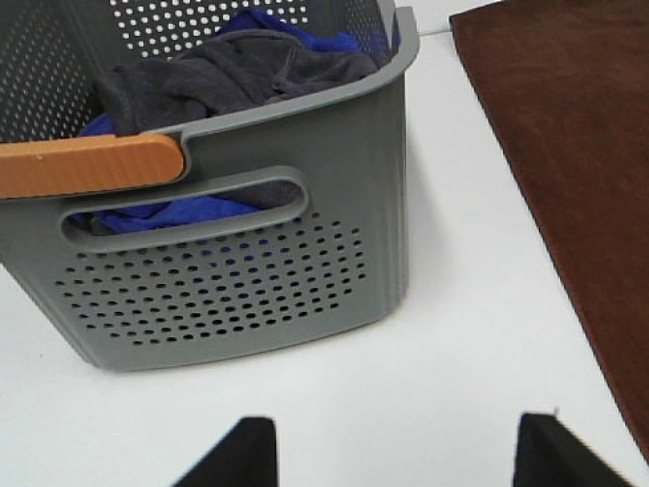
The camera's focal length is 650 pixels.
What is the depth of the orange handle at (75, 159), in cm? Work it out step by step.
Physical span ≈ 2.4 cm
Edges: (74, 139), (78, 192)
Apparent span = sqrt((78 - 74)^2 + (192 - 139)^2) = 53 px
Distance from the camera = focal length * physical span / apparent span = 650 * 2.4 / 53 = 29.4 cm
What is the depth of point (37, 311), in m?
0.48
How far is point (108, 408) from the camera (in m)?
0.42
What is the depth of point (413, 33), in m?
0.33
